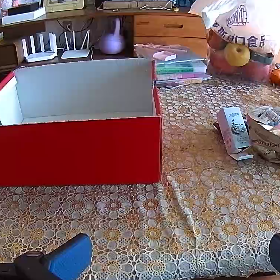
Straight-line distance, point <199, 189> to the small carton at <234, 133>: 11.0 cm.
Looking through the camera, the red box at <66, 146> is about 34.0 cm away.
The difference in camera distance, the small carton at <234, 133> minus the table at <110, 219>, is 7.9 cm.
The scene depth at the crumpled foil packet at <272, 138> is 37.5 cm.
